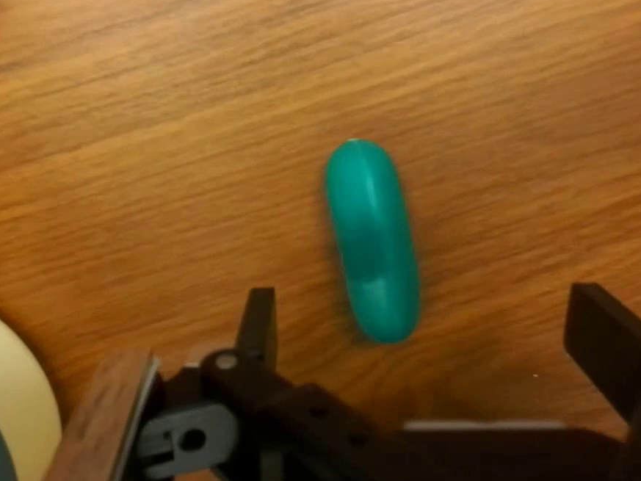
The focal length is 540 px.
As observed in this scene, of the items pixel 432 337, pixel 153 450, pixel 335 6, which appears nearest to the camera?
pixel 153 450

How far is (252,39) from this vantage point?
180mm

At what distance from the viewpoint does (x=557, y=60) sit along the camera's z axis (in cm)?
18.1

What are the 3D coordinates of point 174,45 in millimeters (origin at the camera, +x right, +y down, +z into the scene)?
(-48, -64, 180)

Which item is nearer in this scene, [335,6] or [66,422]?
[335,6]

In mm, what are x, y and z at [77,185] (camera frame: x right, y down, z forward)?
(-84, -19, 189)

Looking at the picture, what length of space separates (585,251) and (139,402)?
0.161 metres

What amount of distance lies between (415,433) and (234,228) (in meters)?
0.115

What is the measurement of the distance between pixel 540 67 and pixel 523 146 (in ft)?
0.086

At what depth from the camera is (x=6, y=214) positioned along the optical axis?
19.1 centimetres

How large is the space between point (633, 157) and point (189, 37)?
15.7 cm

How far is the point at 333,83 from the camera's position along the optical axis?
0.599 feet

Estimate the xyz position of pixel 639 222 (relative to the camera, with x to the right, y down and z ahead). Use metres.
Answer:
(0.114, -0.007, 0.190)

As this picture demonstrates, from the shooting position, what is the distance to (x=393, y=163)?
0.613ft

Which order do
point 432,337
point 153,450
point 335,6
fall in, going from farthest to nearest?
point 432,337
point 335,6
point 153,450

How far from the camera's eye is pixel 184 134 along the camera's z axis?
0.609 ft

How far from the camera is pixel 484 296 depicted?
0.196 metres

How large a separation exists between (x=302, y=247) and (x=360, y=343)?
0.042 meters

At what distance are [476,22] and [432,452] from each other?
146 mm

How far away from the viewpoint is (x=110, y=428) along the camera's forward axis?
0.095 metres

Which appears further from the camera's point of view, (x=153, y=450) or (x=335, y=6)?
(x=335, y=6)

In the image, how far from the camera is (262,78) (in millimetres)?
182
